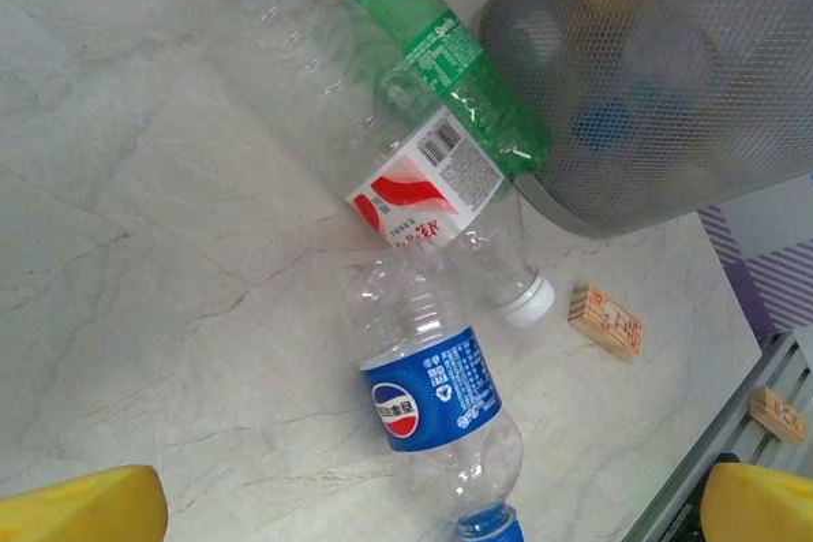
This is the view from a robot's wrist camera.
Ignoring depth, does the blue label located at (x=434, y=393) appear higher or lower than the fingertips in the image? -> higher
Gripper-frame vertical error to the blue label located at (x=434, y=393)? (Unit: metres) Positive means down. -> 0.07
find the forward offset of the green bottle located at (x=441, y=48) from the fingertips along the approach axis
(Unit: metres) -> 0.24
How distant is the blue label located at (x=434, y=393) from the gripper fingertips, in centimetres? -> 14
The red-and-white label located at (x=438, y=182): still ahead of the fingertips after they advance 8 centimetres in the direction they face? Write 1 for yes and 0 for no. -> 1
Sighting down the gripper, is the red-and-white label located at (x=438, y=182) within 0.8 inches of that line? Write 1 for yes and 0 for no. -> 1
